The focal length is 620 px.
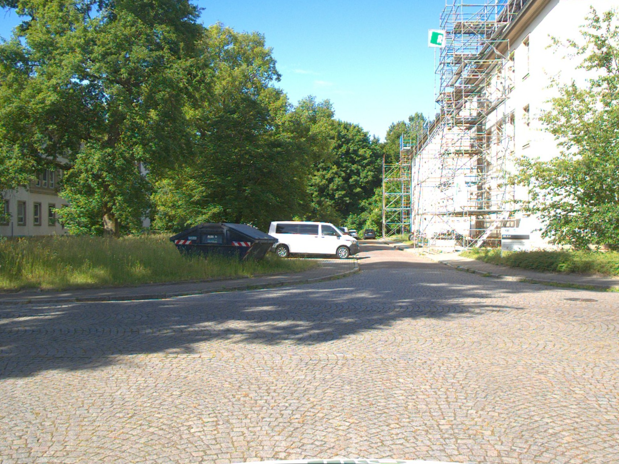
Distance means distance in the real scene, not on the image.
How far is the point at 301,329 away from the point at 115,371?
3.28 m

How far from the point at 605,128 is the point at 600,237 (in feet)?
12.3

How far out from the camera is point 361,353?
7.71m

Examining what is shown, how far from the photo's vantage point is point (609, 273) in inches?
768

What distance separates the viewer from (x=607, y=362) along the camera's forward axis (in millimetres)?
6993

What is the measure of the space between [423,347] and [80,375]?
4.12 m

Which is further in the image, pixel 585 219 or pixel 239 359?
pixel 585 219

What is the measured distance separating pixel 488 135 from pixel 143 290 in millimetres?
31326

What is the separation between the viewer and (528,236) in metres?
27.9

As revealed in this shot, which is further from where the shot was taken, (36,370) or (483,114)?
(483,114)

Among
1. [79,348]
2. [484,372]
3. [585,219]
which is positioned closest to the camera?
[484,372]

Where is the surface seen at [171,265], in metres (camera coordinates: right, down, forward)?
(-4.31, 1.00, 19.65)

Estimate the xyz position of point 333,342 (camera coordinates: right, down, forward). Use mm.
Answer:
(319, 1412, 8414)

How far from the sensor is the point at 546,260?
22.0 m

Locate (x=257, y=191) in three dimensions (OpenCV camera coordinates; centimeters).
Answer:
(-411, -300, 4914)

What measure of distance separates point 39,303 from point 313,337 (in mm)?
8748

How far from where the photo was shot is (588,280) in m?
18.4

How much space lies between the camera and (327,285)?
1758 cm

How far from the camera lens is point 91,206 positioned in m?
48.1

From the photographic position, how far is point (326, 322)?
33.4ft

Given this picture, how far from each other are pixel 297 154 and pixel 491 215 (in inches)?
717

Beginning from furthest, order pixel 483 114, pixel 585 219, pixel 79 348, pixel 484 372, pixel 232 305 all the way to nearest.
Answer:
pixel 483 114
pixel 585 219
pixel 232 305
pixel 79 348
pixel 484 372
